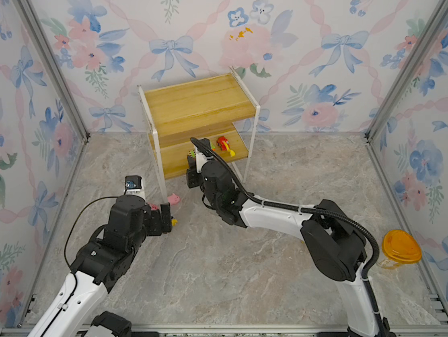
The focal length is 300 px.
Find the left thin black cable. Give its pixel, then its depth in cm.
(93, 201), 61.5 cm
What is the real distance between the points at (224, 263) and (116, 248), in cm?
41.5
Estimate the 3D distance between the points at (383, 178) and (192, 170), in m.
0.761
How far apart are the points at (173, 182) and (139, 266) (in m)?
0.316
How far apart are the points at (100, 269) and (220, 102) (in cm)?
53.8
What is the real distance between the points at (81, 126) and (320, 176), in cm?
95.3
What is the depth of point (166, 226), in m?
0.707
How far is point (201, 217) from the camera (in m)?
0.997
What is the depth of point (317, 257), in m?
0.560
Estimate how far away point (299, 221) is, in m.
0.571
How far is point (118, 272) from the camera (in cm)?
52.2
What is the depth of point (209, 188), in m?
0.735
